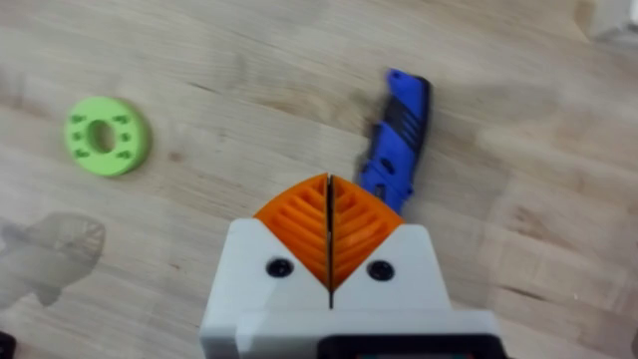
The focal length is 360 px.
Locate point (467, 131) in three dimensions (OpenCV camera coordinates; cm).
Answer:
(14.6, -4.4, 37.1)

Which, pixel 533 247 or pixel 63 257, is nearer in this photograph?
pixel 533 247

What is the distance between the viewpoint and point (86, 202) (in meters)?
0.43

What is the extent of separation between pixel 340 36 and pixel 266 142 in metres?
0.14

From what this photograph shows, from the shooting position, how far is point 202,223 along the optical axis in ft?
1.37

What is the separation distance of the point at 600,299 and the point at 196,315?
1.445 feet

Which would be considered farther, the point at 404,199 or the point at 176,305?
the point at 176,305

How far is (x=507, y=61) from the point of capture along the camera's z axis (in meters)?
0.36

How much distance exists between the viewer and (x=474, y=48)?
0.36 meters

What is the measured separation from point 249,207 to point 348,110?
153mm

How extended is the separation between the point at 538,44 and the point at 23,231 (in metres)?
0.62

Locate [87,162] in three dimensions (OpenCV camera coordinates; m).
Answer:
(-0.263, -0.014, 0.405)

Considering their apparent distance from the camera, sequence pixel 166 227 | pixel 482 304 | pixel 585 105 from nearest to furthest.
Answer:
pixel 585 105
pixel 482 304
pixel 166 227

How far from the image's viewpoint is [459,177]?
37.7cm

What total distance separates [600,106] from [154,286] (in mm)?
518

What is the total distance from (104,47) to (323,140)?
267 millimetres

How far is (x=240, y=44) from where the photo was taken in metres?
0.39

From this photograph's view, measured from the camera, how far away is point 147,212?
1.389 ft

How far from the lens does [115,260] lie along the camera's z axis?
436 millimetres

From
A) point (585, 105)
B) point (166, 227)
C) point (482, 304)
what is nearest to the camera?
point (585, 105)

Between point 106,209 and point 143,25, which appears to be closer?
point 143,25

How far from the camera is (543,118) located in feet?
1.19

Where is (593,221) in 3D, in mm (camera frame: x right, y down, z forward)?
(272, 48, 367)
